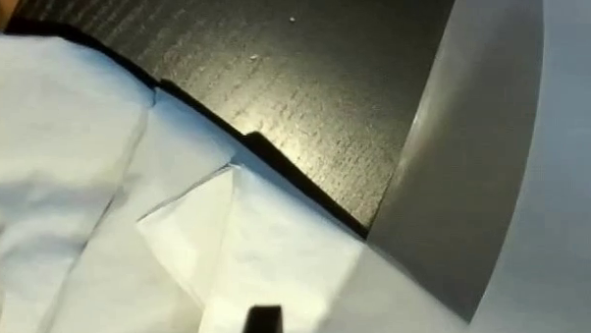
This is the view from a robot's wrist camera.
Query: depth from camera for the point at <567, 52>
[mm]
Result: 232 mm
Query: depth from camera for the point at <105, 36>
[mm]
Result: 397 mm
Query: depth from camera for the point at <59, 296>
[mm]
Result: 399 mm
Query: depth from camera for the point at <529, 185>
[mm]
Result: 226 mm
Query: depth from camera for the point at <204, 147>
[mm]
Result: 381 mm
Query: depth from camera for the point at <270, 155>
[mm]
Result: 409 mm
